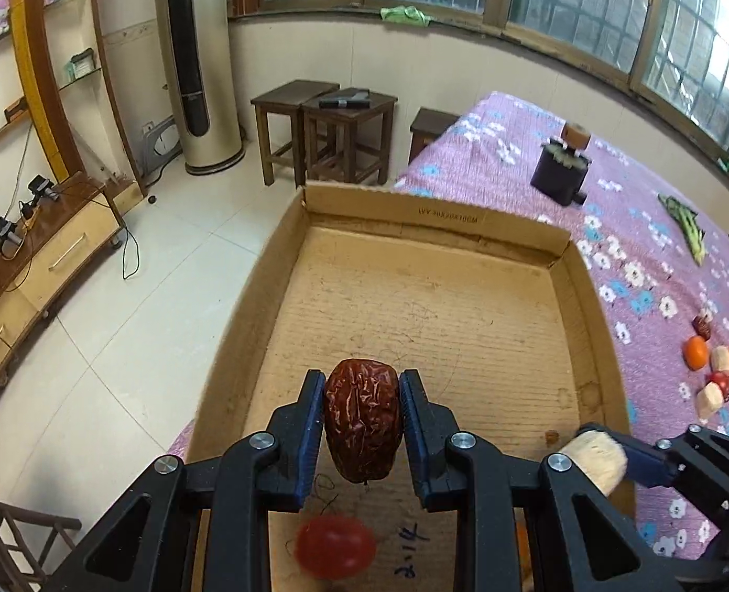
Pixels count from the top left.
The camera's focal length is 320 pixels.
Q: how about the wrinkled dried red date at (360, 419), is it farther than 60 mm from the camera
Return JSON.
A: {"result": true}
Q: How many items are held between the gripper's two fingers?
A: One
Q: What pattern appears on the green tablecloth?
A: The tablecloth is purple, with a floral pattern.
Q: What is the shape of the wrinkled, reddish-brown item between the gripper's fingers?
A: Oval
